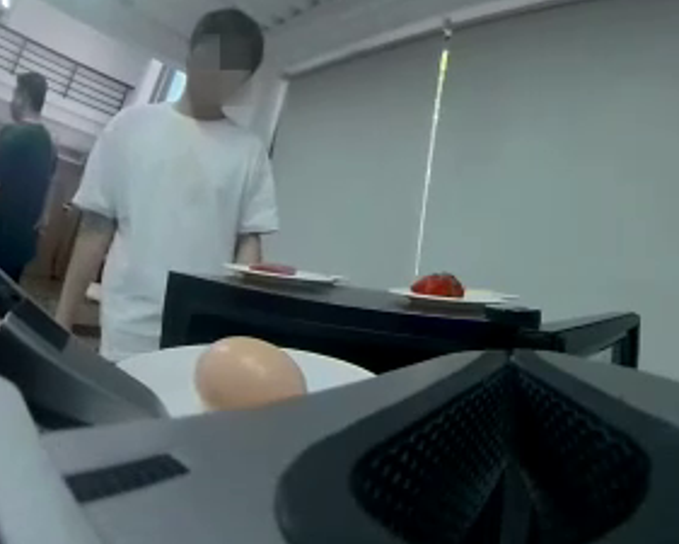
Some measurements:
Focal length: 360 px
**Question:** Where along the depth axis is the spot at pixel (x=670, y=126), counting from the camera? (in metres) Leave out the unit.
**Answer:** 0.923

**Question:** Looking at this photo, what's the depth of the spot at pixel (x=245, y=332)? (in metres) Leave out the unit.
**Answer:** 0.377

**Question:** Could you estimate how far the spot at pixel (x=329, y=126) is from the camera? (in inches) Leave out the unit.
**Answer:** 99.1

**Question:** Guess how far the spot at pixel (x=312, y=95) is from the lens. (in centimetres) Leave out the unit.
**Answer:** 274.3

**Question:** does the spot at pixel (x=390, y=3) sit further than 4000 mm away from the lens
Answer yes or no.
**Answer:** no

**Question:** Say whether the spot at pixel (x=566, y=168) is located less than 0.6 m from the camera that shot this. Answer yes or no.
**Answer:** no

